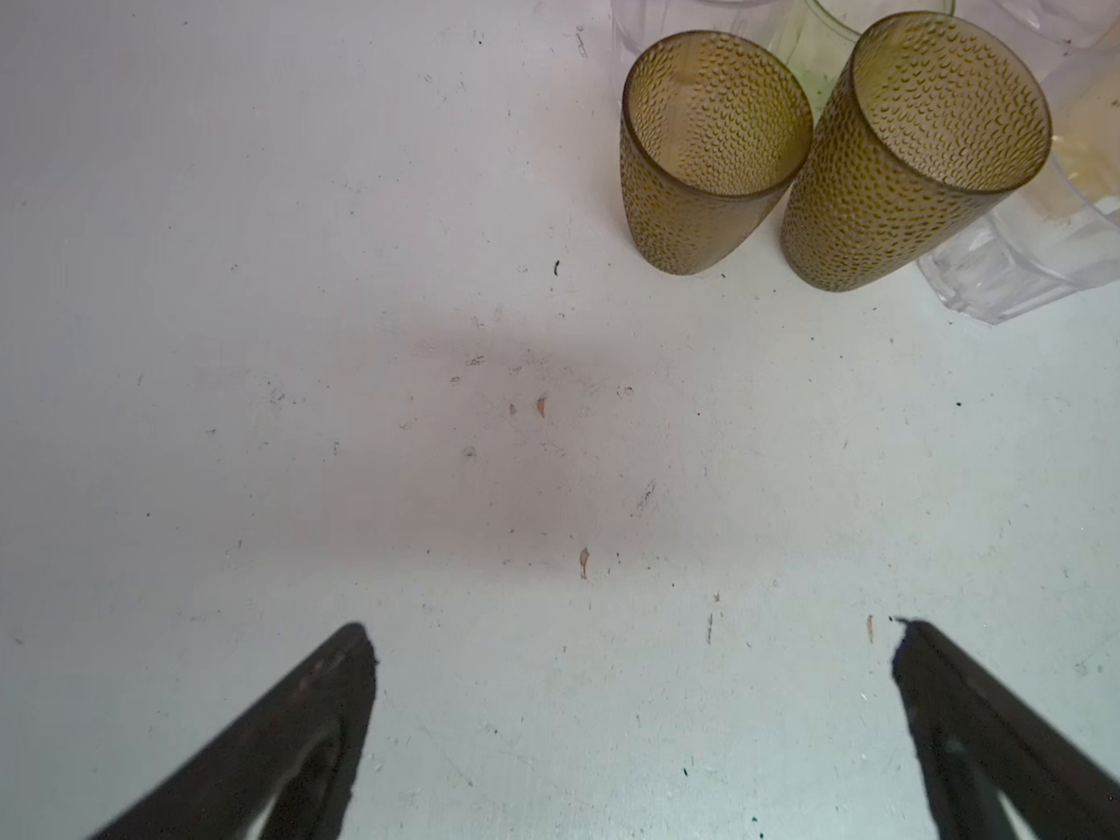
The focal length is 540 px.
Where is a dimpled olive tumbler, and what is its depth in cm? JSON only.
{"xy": [936, 117], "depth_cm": 23.3}
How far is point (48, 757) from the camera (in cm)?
17.9
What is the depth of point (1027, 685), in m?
0.22
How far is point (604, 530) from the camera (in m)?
0.22
